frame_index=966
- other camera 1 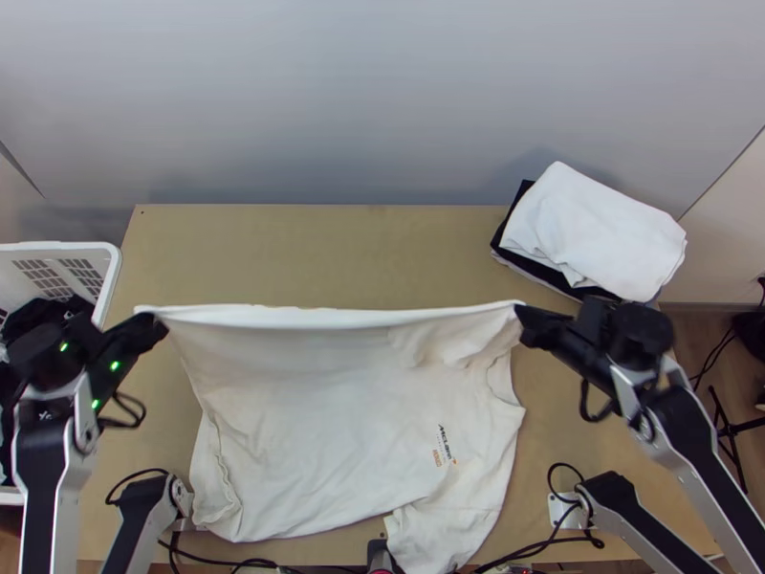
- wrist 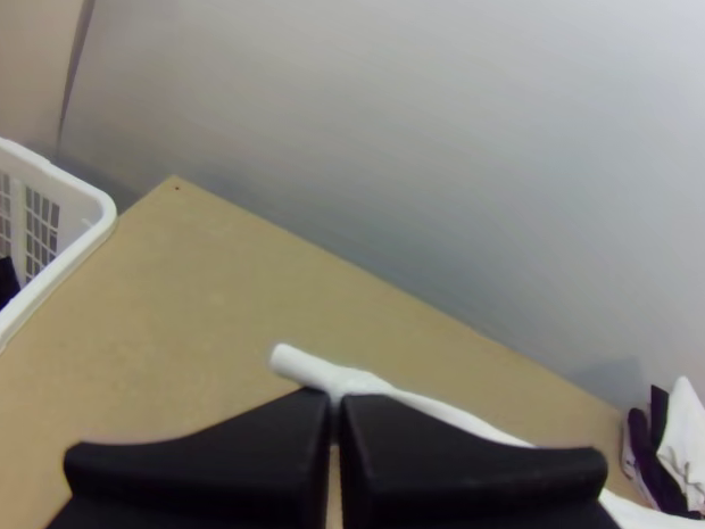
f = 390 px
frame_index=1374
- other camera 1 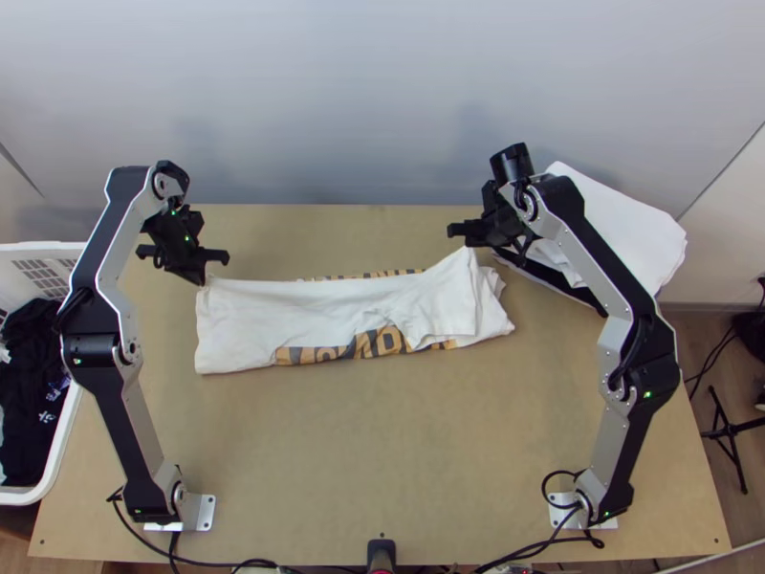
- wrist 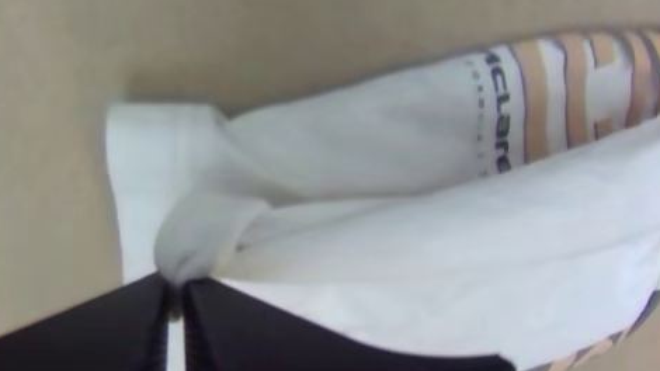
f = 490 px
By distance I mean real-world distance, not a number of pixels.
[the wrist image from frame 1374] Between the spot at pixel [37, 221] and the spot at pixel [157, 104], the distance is 0.07 m.
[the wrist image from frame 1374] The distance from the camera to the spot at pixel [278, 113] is 0.18 m.
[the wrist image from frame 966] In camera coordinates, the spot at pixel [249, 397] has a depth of 0.33 m.
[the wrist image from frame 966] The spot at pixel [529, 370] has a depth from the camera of 0.59 m.
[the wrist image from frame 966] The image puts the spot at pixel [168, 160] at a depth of 0.65 m.
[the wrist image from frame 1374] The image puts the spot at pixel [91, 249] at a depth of 0.18 m.
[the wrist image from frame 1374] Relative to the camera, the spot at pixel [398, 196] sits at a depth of 0.20 m.
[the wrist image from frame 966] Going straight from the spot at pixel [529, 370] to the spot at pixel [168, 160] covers 0.73 m.
